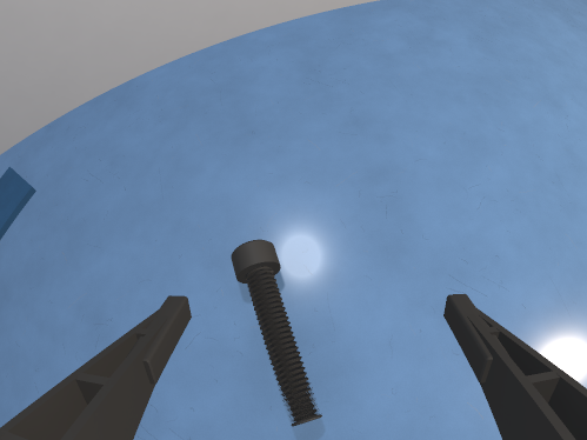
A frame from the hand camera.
Input: Estimate the distance from the camera to the bolt at pixel (274, 325). Answer in mm. No need to be exact. Answer in a sentence.
Output: The picture puts the bolt at pixel (274, 325) at a depth of 212 mm.
Input: Depth ordering question: the point at (313, 37) in front of the point at (542, 186) relative to the camera?
Output: no
Input: Tell me the distance from the viewpoint to the tile at pixel (4, 204). Answer in mm. No need to be exact. Answer in a sentence.
Output: The distance between the lens and the tile at pixel (4, 204) is 313 mm.
Input: the point at (111, 320) vs the point at (81, 53), which is further away
Answer in a sentence.
Output: As for the point at (111, 320) and the point at (81, 53), the farther away is the point at (81, 53).
